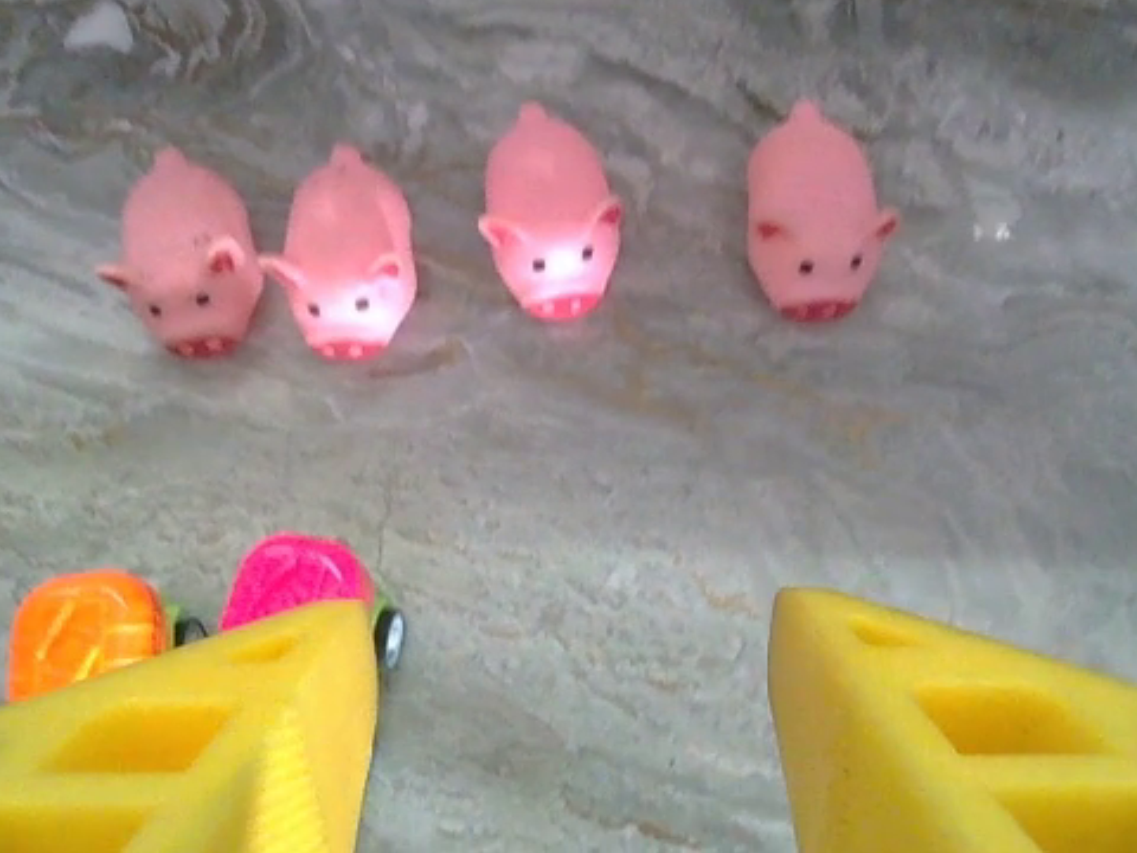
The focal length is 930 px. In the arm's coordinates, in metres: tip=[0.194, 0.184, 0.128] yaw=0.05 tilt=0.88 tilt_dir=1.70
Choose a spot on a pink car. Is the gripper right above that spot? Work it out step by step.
Pink car: at (304, 576)
Spot straight below the gripper: (630, 681)
Error right in the picture ≈ -0.060 m
Error up in the picture ≈ 0.019 m
Picture right, in the arm's axes = (cos(yaw), sin(yaw)) = (cos(0.05), sin(0.05)) = (0.999, 0.050)
Picture up, in the arm's axes = (-sin(yaw), cos(yaw)) = (-0.050, 0.999)
Move = error right × picture right + error up × picture up = -0.060 × (0.999, 0.050) + 0.019 × (-0.050, 0.999) = (-0.061, 0.016) m
New position = tip + move = (0.194, 0.184) + (-0.061, 0.016) = (0.133, 0.200) m
Length of the move = √((-0.061)² + 0.016²) = 0.063 m
Lined up (within 0.02 m)? 0.063 ≥ 0.02, so no
